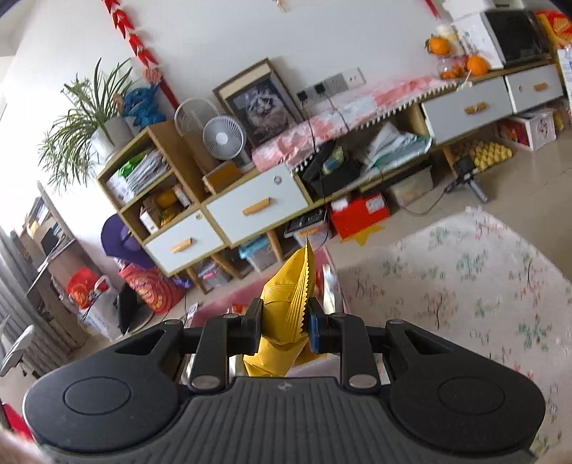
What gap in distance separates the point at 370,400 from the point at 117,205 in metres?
1.288

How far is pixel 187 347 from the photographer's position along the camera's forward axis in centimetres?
8.6

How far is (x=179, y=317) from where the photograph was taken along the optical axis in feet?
4.096

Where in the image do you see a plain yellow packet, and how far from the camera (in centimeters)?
[286,303], 12.2 centimeters

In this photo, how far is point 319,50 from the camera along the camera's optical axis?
3.078 ft

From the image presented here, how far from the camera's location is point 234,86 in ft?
3.313

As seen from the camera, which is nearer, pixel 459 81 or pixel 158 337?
pixel 158 337

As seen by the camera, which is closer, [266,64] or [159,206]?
[266,64]

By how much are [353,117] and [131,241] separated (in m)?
1.138

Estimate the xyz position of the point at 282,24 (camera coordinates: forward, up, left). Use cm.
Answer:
(88.0, 96.5, 0.4)

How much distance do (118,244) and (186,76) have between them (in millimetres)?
885

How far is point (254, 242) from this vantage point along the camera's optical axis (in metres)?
1.170

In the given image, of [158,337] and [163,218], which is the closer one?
[158,337]

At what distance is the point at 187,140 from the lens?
100.6 cm

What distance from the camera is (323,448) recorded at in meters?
0.036

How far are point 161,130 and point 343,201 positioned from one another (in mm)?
796

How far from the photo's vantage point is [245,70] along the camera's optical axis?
3.205 feet

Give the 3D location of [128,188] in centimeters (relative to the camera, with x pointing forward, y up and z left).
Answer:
(101.4, 24.0, 68.5)
